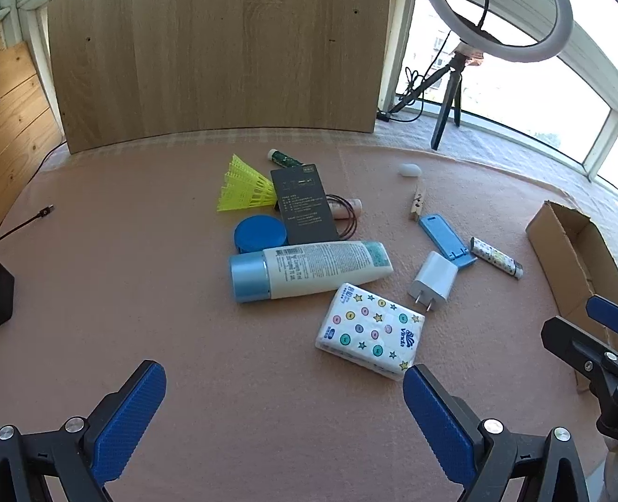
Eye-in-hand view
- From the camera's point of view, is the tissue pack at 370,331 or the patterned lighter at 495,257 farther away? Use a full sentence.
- Checking the patterned lighter at 495,257 against the tissue pack at 370,331, the farther from the camera turns out to be the patterned lighter.
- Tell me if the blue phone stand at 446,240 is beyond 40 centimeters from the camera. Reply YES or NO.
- NO.
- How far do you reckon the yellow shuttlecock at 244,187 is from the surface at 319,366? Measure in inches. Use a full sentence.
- The surface at 319,366 lies at a distance from the yellow shuttlecock at 244,187 of about 7.0 inches.
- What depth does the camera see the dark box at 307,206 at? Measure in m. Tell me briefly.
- The dark box at 307,206 sits 0.287 meters from the camera.
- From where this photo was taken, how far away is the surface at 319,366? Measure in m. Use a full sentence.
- The estimated depth of the surface at 319,366 from the camera is 0.208 meters.
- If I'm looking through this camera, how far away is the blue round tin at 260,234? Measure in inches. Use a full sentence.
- The estimated depth of the blue round tin at 260,234 from the camera is 10.5 inches.
